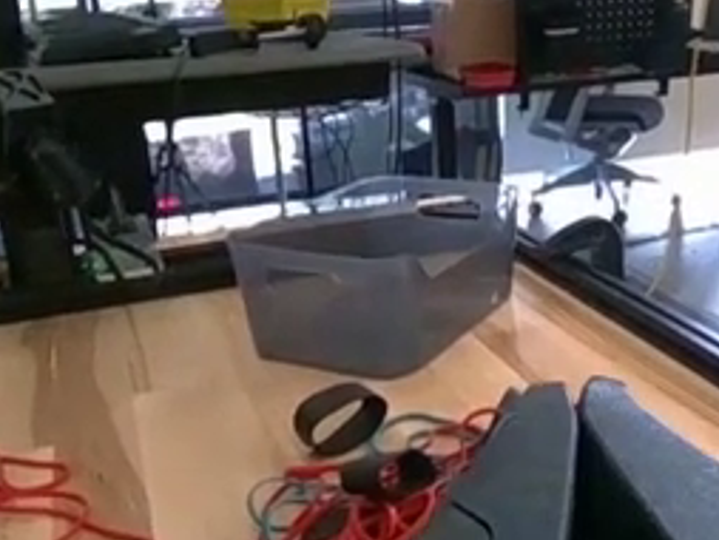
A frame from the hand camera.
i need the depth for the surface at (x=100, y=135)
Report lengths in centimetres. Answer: About 103.7 centimetres.
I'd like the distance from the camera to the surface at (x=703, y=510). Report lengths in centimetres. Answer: About 6.8 centimetres.
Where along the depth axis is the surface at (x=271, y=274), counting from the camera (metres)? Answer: About 0.591 metres.
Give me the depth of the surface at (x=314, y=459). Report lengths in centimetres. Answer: About 49.1 centimetres.
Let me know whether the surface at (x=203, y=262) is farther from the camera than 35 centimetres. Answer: Yep.
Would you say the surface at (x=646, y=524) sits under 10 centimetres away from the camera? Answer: Yep.
